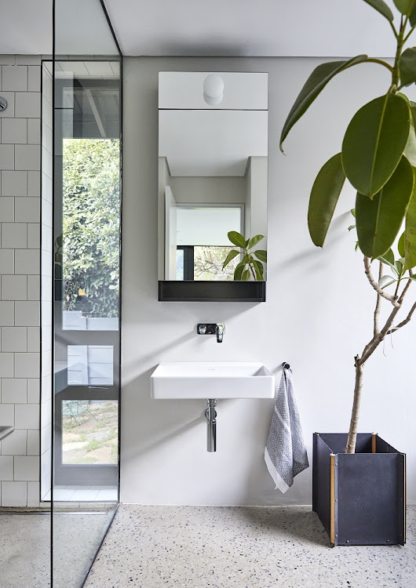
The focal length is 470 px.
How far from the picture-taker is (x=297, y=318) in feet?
8.62

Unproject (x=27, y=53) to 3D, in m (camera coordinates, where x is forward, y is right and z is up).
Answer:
(2.53, -0.97, 1.29)

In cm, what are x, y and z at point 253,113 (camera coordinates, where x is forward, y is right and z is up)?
(246, 24, 94)

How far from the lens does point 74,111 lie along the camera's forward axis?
1687 mm

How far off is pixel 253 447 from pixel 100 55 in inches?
83.0

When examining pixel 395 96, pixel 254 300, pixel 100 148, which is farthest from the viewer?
pixel 254 300

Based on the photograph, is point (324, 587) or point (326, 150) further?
point (326, 150)

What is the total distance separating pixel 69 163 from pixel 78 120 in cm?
20

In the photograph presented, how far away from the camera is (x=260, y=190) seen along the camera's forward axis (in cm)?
248

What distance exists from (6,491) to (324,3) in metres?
2.92

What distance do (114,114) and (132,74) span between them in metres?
0.36

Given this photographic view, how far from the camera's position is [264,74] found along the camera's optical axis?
8.06 feet

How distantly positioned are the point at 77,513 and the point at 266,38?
236 cm

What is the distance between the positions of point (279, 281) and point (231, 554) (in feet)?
4.49

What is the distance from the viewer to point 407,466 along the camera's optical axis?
2627mm

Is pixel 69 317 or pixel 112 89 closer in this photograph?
pixel 69 317

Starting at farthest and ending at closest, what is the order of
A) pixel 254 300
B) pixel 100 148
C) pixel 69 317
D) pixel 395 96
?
pixel 254 300
pixel 100 148
pixel 69 317
pixel 395 96

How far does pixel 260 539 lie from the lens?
224 cm

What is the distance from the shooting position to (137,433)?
2600mm

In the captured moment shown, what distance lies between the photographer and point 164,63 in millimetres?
2594

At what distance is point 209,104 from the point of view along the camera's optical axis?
2.44 m

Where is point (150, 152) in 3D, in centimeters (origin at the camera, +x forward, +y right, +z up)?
(260, -32, 78)

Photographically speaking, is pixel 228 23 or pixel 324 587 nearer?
pixel 324 587
